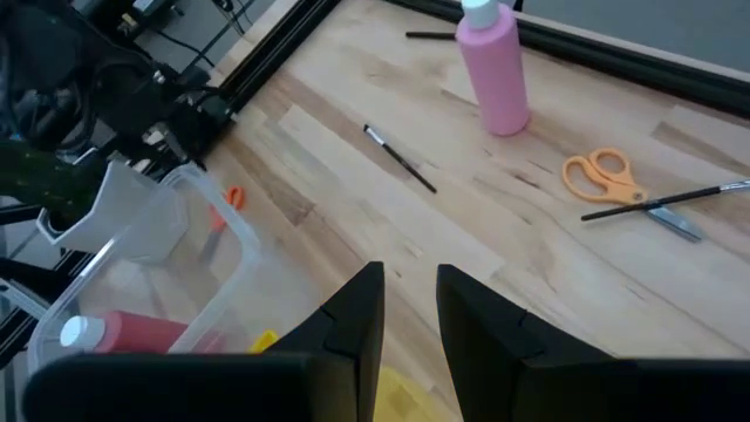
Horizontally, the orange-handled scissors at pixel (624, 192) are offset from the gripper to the right.
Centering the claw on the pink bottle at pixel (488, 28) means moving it 8cm right and 9cm up.
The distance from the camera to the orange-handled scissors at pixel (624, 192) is 35cm.
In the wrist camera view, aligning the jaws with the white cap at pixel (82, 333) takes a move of 28cm left and 17cm down.
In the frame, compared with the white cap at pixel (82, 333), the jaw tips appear higher.
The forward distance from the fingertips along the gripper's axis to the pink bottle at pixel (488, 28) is 25cm.
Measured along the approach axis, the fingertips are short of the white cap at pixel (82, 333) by 19cm.
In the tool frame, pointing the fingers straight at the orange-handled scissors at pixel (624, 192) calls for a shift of 22cm right and 5cm down.
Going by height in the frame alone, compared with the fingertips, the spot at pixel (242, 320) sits lower.
